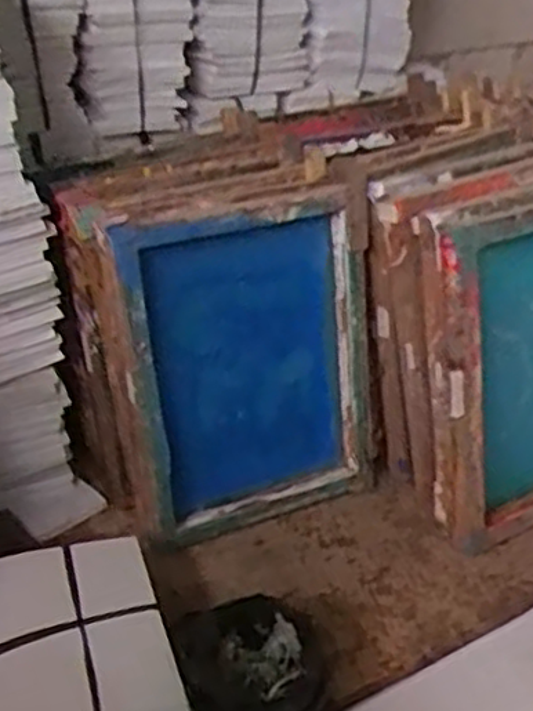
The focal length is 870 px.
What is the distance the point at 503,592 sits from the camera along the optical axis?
1.129m

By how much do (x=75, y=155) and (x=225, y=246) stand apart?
264 mm

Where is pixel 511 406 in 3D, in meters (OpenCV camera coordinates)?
(0.342, 0.072, 1.215)

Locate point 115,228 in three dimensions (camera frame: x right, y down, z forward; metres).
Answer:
(-0.176, -0.148, 1.021)

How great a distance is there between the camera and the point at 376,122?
1.372 m

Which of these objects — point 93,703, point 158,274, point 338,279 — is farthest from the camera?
point 338,279

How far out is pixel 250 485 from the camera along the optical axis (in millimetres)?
1211

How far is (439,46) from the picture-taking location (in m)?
1.803

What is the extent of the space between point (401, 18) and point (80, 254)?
0.688 m

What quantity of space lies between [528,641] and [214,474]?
0.455 m

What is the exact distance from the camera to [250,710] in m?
0.888

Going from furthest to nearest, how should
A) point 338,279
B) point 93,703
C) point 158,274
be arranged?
point 338,279 > point 158,274 > point 93,703

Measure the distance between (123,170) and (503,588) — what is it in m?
0.744

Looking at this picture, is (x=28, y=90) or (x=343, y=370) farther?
(x=343, y=370)

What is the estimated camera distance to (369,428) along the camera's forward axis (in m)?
1.262

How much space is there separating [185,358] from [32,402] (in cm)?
20.8

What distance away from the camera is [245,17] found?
49.90 inches

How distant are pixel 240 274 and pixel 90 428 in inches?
11.74

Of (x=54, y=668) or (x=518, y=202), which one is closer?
(x=54, y=668)

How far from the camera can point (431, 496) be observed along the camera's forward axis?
1220mm

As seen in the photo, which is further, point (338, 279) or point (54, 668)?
point (338, 279)

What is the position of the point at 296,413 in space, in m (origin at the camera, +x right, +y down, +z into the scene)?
(0.042, 0.082, 1.226)

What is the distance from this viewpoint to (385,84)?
4.884 feet
